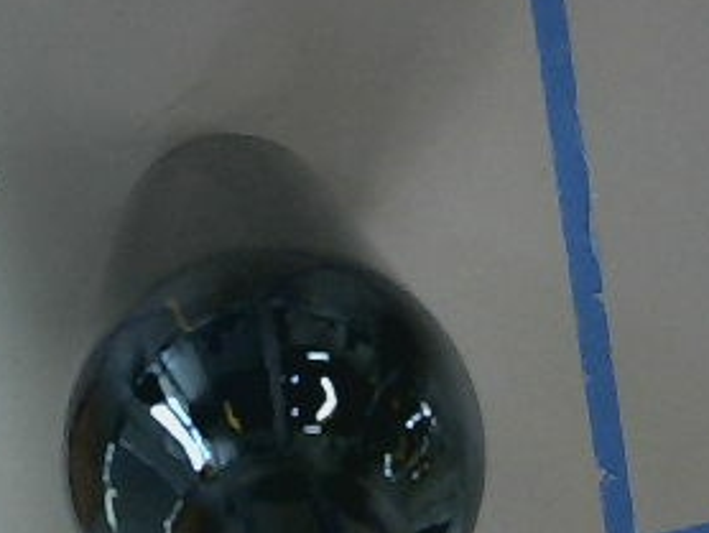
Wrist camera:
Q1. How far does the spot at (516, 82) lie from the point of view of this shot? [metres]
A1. 0.350 m from the camera.

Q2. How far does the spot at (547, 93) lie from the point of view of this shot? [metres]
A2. 0.352 m from the camera.

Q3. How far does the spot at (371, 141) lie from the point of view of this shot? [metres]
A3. 0.346 m from the camera.

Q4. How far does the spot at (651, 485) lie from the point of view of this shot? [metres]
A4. 0.391 m from the camera.

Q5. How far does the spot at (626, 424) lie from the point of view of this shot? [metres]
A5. 0.384 m from the camera.

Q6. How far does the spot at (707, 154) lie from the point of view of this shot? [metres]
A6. 0.367 m from the camera.

